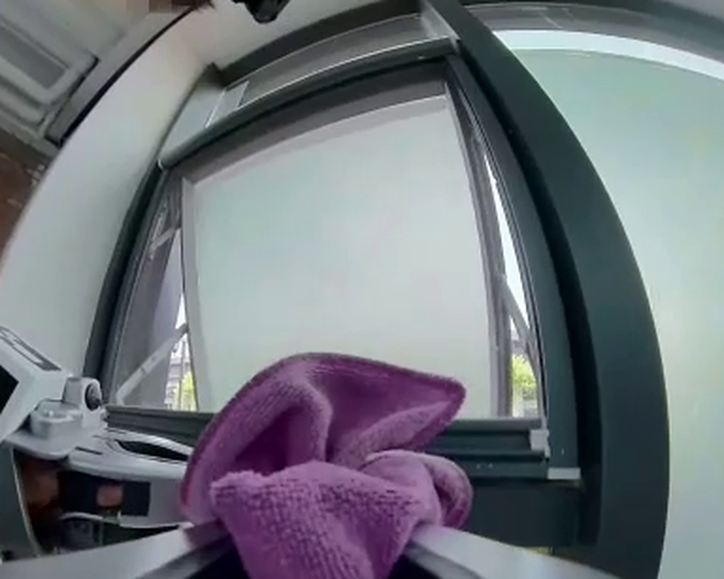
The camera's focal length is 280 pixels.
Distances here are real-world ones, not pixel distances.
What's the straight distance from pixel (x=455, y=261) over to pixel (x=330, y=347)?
27.0 centimeters

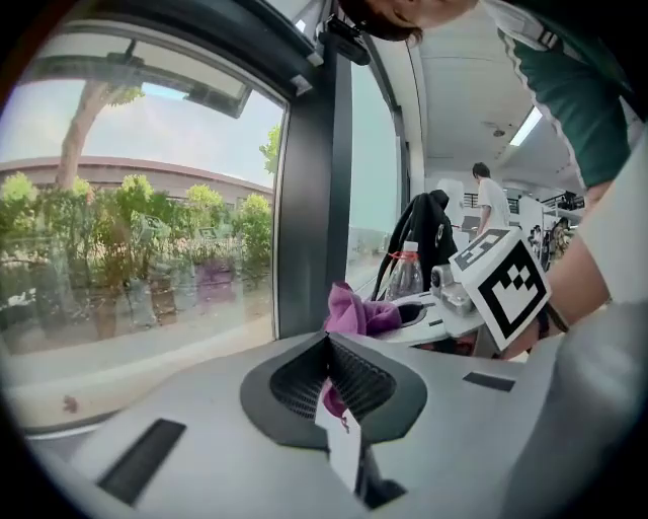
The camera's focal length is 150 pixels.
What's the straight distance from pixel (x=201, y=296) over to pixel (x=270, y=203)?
21.2 centimeters

